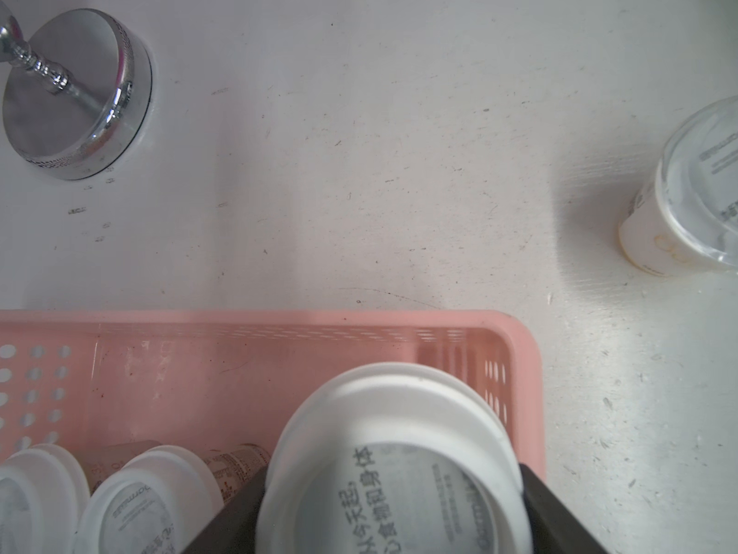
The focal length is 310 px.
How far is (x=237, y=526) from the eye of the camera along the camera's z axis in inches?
2.76

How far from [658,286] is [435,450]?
0.627 feet

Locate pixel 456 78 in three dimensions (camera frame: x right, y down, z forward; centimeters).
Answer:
(6.4, -13.4, 23.1)

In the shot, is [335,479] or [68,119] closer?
[335,479]

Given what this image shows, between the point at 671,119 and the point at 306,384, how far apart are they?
0.283m

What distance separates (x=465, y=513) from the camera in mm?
71

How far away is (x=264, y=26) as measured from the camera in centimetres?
28.4

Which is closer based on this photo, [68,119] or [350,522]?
[350,522]

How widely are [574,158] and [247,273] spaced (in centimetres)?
24.0

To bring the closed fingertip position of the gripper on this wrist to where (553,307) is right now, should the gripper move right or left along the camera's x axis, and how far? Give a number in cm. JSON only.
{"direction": "right", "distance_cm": 11.0}

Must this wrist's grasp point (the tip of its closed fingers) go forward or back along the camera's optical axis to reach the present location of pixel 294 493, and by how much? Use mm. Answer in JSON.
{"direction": "back", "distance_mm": 21}

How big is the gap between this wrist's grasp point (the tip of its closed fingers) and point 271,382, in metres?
0.150

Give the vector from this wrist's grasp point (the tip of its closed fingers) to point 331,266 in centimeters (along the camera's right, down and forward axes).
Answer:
(-2.9, -6.2, 13.6)

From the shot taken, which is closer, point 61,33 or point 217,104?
point 217,104

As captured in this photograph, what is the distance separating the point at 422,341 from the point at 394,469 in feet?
0.430

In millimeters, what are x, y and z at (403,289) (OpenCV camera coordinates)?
(25, 9, 211)

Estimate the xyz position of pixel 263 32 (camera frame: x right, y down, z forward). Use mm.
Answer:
(-91, -198, 284)

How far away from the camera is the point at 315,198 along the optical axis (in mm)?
241

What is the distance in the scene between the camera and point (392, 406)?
0.071 m

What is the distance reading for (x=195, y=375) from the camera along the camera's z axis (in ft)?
0.783

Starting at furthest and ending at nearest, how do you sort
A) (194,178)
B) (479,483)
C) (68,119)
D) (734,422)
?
(68,119), (194,178), (734,422), (479,483)

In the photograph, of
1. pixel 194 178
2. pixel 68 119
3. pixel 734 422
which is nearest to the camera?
pixel 734 422

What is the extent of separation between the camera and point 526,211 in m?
0.201

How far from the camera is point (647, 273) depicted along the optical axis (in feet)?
0.574

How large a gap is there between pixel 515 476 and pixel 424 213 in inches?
6.72

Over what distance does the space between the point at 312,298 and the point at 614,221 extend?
0.200 metres

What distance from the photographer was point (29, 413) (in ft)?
0.711
